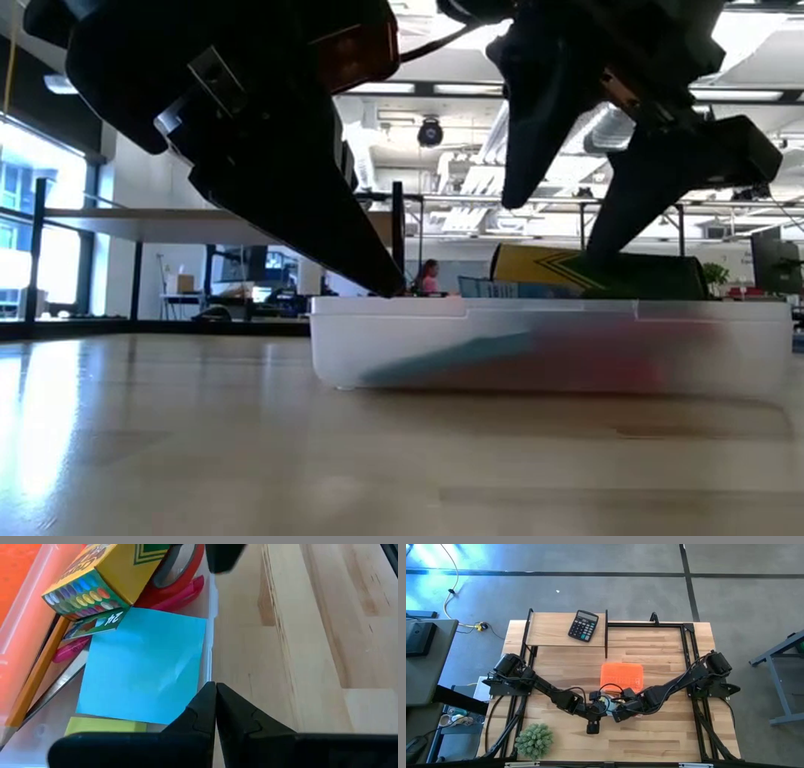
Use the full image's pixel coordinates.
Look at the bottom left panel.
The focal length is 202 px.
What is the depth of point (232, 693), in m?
0.089
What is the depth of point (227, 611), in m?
0.184
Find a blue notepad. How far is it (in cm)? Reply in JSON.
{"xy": [146, 668], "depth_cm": 13.0}
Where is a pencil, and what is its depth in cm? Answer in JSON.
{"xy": [38, 671], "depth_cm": 12.5}
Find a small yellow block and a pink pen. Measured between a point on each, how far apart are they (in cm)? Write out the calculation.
Small yellow block: pixel (102, 726), depth ≈ 12.9 cm
Pink pen: pixel (177, 599), depth ≈ 15.5 cm
Gap across the image ≈ 10.0 cm
Depth gap = 15.5 − 12.9 = 2.6 cm
Total distance = √(gap across the image² + depth gap²) = √(10.0² + 2.6²) = 10.3 cm
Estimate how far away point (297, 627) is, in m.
0.180
